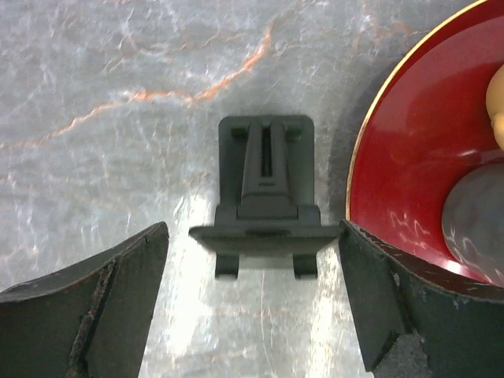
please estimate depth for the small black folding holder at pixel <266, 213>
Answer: Close to 5.6 inches.
